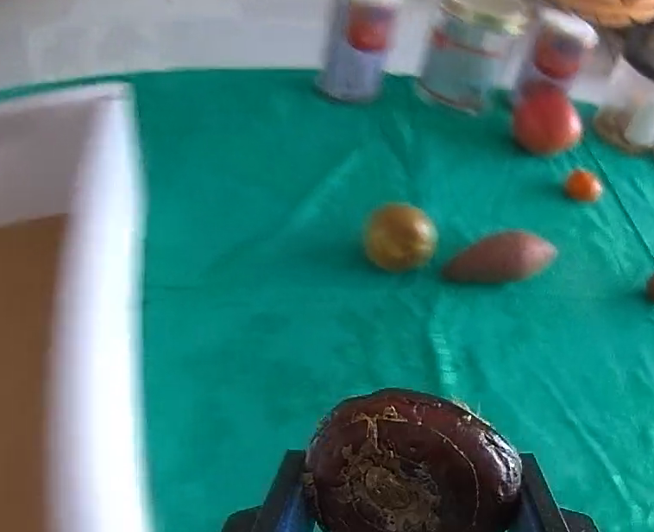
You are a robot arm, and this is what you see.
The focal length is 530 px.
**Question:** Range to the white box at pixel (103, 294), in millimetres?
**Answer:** approximately 248 mm

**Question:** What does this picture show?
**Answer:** A gripper holds a dark, reddish-brown round item over a green cloth, with a few pieces of produce, some jars and cans, and a white-sided box around it.

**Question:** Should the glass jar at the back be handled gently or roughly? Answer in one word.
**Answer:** Gently

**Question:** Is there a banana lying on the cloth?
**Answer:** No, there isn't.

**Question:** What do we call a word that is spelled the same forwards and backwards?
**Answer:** It is called a palindrome.

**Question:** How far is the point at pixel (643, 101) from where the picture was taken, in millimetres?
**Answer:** approximately 486 mm

